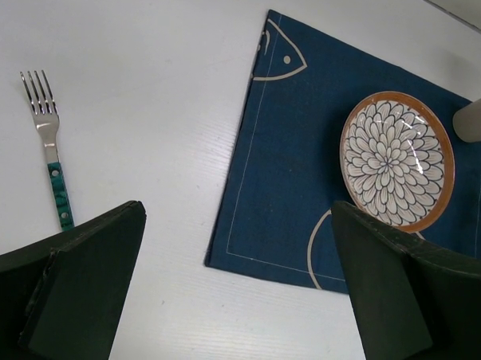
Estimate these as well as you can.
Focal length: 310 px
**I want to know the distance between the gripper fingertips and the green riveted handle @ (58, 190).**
~26.7 cm

